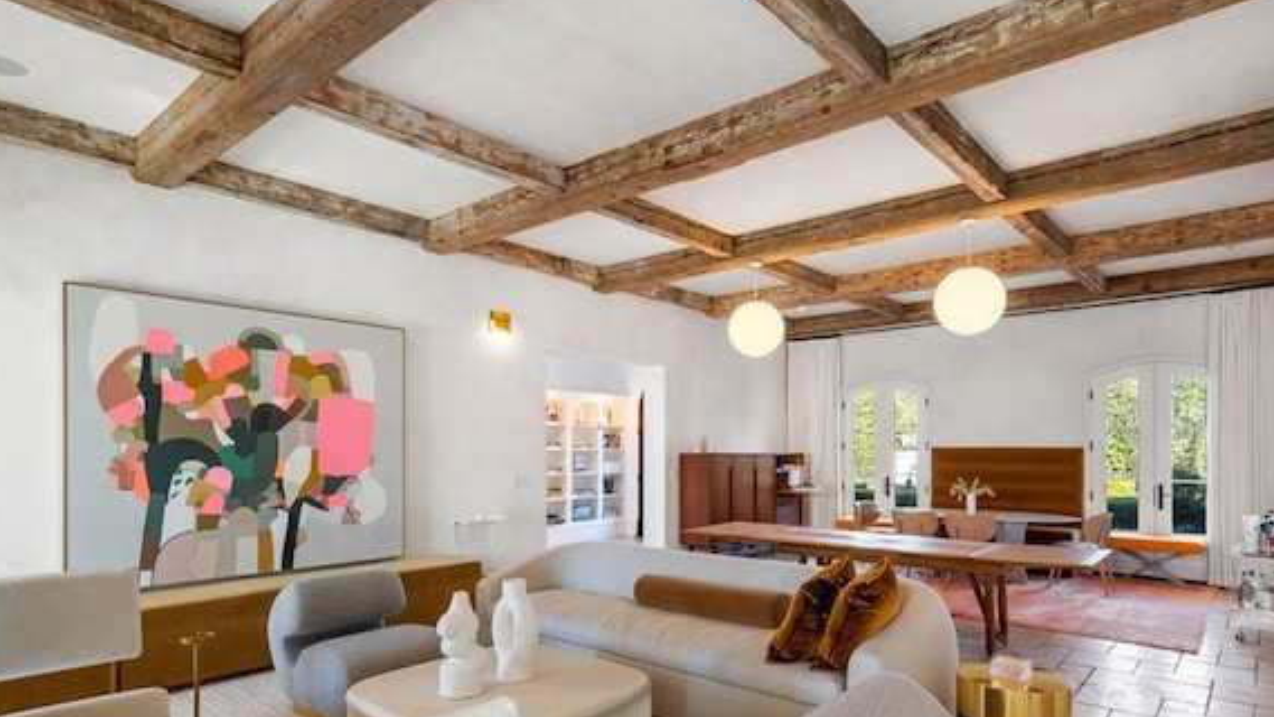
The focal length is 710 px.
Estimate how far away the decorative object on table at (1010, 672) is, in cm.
266.5
